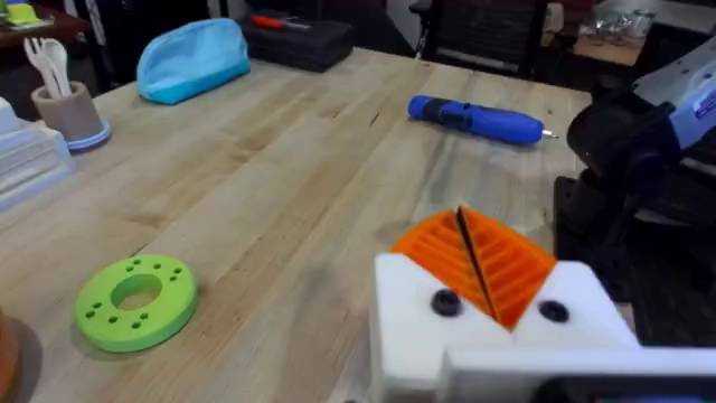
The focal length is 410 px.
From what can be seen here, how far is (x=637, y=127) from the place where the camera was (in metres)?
0.344

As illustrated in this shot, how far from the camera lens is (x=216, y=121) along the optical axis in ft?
2.006

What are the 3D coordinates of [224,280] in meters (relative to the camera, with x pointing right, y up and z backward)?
(-0.118, -0.067, -0.367)

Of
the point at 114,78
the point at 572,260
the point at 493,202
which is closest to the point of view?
the point at 572,260

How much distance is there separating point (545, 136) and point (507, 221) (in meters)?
0.258

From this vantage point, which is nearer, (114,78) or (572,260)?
(572,260)

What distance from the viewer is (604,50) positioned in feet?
5.582

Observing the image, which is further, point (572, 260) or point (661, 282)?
point (661, 282)

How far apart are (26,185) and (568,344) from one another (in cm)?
53.3

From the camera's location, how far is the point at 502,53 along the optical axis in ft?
5.397

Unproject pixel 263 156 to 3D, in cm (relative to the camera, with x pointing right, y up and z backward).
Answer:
(-12.2, 6.6, -54.2)

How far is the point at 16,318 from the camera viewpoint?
0.322m

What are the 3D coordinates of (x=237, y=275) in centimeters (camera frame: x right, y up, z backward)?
(-10.7, -6.4, -37.3)

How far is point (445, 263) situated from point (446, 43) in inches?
69.42

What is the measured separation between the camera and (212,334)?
32.4 centimetres

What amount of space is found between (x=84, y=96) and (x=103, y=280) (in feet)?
0.955

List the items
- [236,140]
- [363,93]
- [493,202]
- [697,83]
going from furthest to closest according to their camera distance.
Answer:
[363,93]
[236,140]
[493,202]
[697,83]

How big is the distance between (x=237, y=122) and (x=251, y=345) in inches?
15.29

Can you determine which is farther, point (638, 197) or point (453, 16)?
point (453, 16)

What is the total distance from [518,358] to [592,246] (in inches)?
15.44

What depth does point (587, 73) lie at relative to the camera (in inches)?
66.79

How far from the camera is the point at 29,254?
0.376 m

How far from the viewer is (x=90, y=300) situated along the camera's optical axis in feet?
1.042
